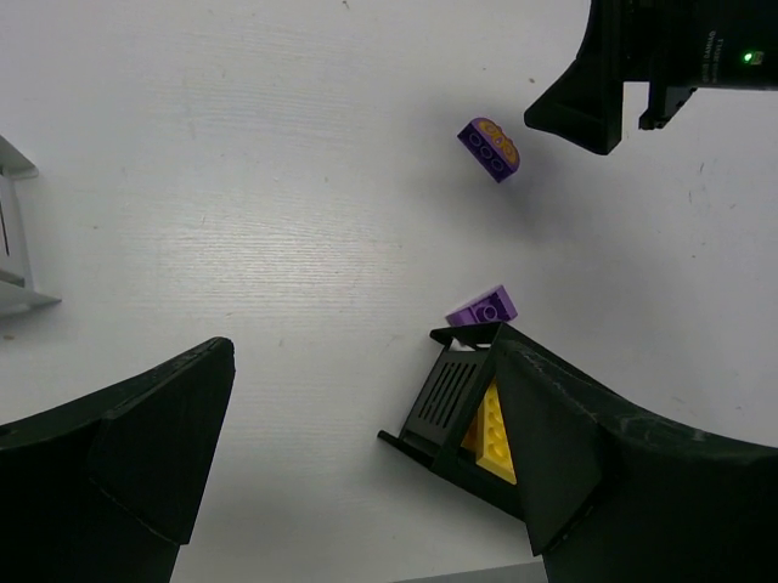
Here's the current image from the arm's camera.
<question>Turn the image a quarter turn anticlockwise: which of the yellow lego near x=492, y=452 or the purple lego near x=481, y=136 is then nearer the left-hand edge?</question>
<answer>the purple lego</answer>
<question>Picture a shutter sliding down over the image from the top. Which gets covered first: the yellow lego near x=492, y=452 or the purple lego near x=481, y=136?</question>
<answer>the purple lego</answer>
